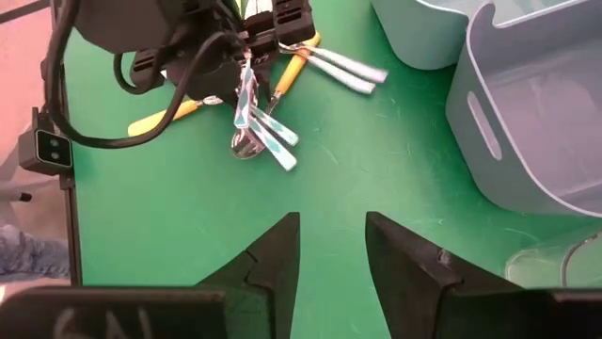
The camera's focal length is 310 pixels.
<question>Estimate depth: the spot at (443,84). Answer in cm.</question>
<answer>34.7 centimeters.</answer>
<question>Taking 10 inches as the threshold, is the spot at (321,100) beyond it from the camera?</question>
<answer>Yes.</answer>
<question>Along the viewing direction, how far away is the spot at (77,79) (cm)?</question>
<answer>42.7 centimeters.</answer>
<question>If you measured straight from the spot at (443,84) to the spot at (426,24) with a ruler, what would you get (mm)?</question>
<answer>100 millimeters.</answer>
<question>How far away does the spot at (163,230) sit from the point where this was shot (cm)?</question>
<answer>35.3 centimeters.</answer>
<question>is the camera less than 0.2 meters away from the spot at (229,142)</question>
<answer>No.</answer>
